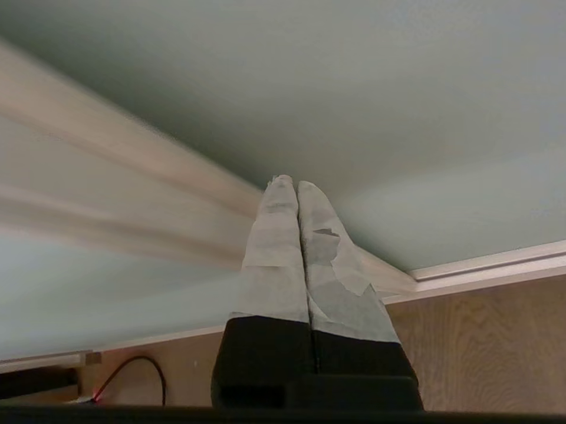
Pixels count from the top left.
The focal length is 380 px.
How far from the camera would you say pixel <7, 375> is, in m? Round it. Around 0.99 m
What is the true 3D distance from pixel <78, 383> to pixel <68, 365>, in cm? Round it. Around 6 cm
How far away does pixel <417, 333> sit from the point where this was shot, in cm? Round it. Around 83 cm
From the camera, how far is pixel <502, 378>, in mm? Around 761 mm
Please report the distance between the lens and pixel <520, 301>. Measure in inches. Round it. Around 31 in
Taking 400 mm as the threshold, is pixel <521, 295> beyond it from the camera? Yes
